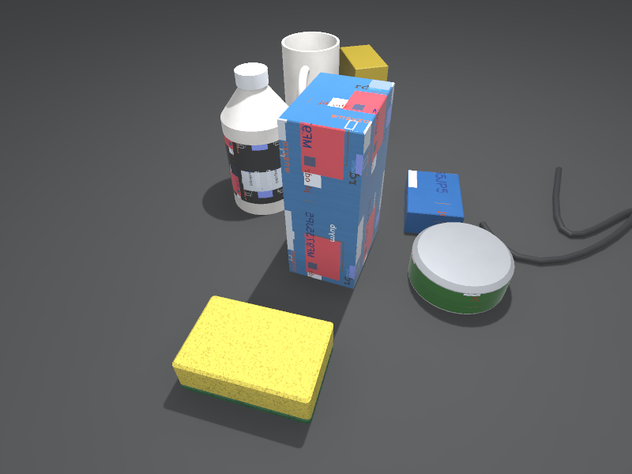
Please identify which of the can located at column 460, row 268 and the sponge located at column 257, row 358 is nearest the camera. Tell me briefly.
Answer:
The sponge is closest.
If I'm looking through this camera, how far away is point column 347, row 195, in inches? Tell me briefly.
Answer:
The camera is 12.3 inches from point column 347, row 195.
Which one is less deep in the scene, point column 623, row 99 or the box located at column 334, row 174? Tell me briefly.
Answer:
The box located at column 334, row 174 is closer to the camera.
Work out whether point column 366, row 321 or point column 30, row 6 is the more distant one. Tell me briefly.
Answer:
It would be point column 30, row 6.
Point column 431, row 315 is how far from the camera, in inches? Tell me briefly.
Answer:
Somewhere near 14.1 inches.
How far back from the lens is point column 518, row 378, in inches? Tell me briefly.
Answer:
12.5 inches from the camera.
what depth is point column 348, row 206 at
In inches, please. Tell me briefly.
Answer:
12.6 inches, roughly.
